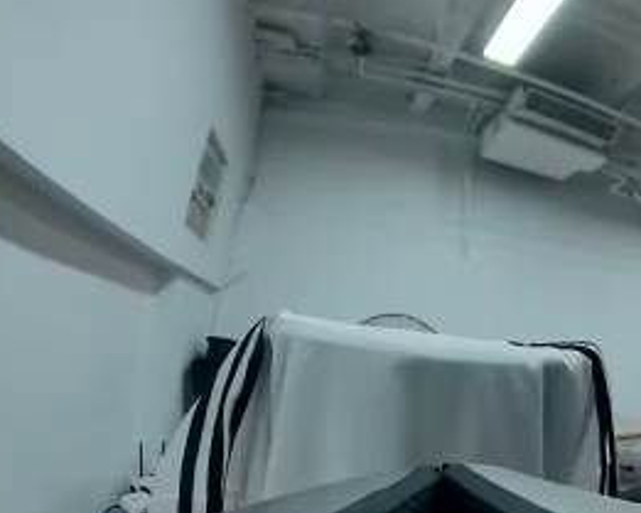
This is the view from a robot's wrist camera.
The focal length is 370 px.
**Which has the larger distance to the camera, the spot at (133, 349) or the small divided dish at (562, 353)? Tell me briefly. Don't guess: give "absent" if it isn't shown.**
absent

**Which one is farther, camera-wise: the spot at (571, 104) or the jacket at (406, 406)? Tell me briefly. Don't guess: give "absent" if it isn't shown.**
Looks like the spot at (571, 104).

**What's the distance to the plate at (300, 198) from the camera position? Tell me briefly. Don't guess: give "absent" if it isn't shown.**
absent

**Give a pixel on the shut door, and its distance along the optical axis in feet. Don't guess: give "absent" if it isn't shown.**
absent

